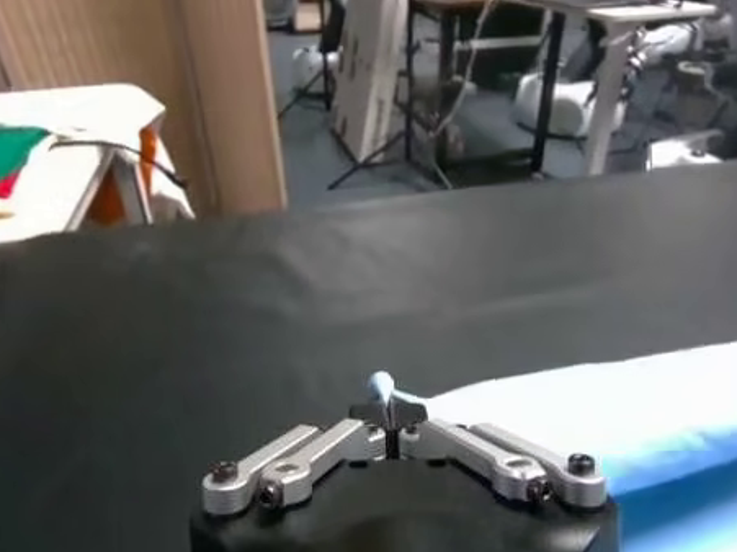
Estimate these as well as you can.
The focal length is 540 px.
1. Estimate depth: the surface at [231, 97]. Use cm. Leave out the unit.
151.0
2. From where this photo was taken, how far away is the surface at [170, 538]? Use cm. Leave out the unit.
25.5
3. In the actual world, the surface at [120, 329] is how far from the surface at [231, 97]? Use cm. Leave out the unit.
126.8
